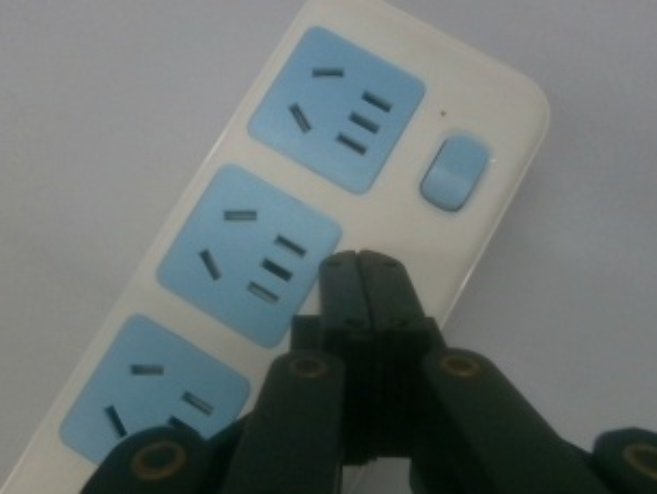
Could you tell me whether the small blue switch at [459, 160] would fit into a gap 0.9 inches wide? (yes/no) yes
